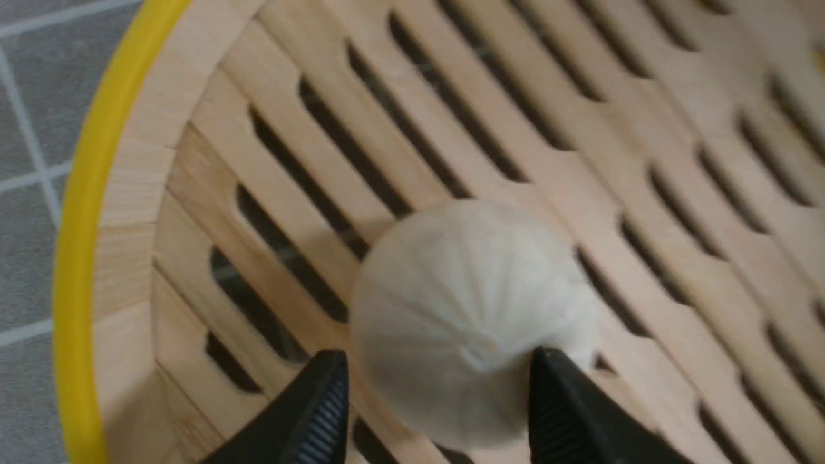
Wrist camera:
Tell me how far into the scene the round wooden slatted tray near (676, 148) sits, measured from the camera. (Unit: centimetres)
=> Estimated at 15.7 cm.
